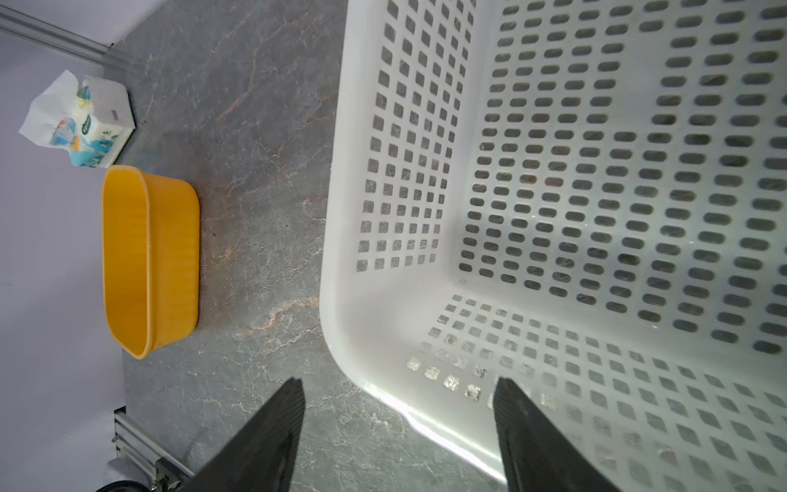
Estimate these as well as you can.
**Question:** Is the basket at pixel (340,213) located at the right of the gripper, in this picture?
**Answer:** no

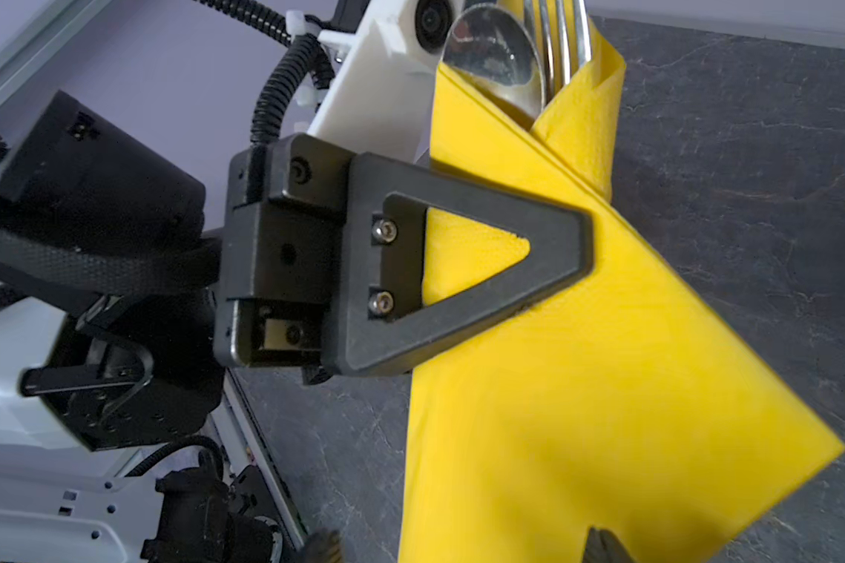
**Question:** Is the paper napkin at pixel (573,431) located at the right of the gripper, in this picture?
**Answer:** yes

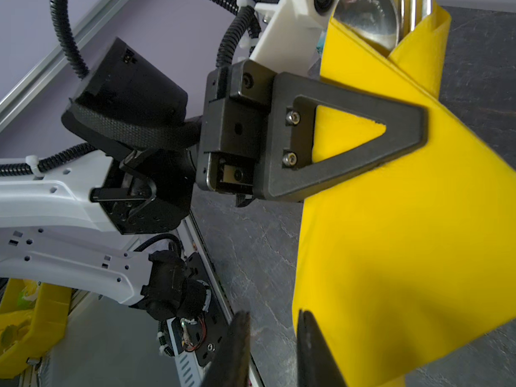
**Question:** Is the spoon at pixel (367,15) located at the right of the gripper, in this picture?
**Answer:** yes

